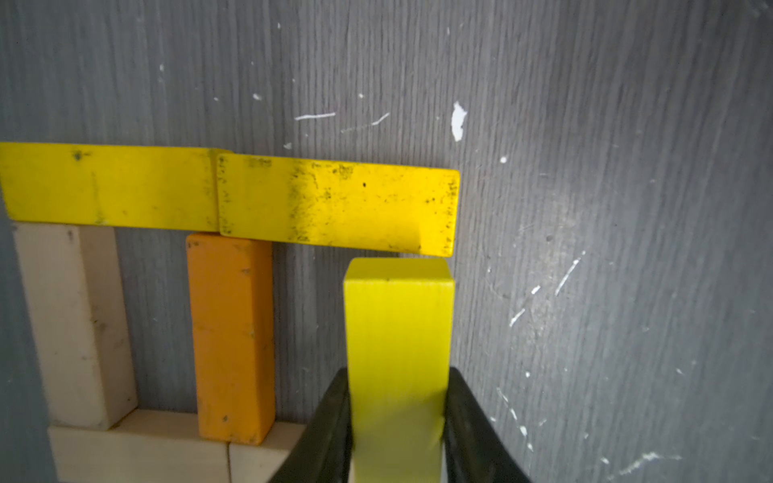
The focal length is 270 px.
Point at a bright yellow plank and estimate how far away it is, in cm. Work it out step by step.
Location: (355, 205)
Edges: (218, 192), (456, 214)
Span in the image = sqrt((456 - 218)^2 + (214 - 192)^2) = 239 px
Actual span ≈ 8.8 cm
Distance = focal length * actual span / span in the image = 270 * 8.8 / 239 = 9.9 cm
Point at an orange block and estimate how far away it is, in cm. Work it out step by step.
Location: (229, 264)
Edges: (228, 237), (236, 442)
Span in the image = sqrt((236 - 228)^2 + (442 - 237)^2) = 205 px
Actual span ≈ 8.5 cm
Distance = focal length * actual span / span in the image = 270 * 8.5 / 205 = 11.2 cm
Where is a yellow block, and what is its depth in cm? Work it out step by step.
Location: (398, 292)
Edges: (348, 370), (448, 370)
Span in the image = 448 - 348 = 100 px
Actual span ≈ 2.9 cm
Distance = focal length * actual span / span in the image = 270 * 2.9 / 100 = 7.8 cm
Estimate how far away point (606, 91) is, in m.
0.098
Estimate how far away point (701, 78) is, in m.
0.095
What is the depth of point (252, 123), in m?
0.110
